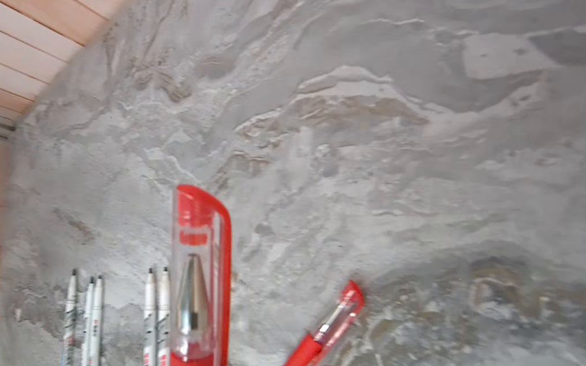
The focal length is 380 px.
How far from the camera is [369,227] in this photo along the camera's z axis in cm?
22.8

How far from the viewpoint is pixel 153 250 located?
331mm

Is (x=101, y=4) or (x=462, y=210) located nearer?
(x=462, y=210)

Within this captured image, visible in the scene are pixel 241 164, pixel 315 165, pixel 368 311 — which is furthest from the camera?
pixel 241 164

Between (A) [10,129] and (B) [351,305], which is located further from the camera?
(A) [10,129]

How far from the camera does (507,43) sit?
0.213 metres

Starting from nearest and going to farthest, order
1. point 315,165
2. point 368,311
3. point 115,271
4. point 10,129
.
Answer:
1. point 368,311
2. point 315,165
3. point 115,271
4. point 10,129

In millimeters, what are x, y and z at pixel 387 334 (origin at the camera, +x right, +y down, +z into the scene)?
(45, 74, 211)

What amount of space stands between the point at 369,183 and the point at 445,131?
42 mm

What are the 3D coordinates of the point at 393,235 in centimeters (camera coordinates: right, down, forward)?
(4.9, 2.7, 22.0)

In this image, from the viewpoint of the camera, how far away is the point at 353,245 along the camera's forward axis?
231mm

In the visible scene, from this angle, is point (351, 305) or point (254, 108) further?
point (254, 108)

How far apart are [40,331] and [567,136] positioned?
1.798ft

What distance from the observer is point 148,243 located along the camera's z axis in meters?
0.338

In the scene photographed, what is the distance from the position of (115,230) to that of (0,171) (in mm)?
441

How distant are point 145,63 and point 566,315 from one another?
0.380m

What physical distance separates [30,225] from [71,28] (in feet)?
0.929

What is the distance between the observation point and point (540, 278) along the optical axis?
0.186 m

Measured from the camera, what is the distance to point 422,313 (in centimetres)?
20.5

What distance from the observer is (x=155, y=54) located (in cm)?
38.7

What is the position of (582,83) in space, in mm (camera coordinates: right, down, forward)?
(111, -35, 195)

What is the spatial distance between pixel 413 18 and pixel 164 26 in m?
0.250

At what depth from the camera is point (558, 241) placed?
0.186m
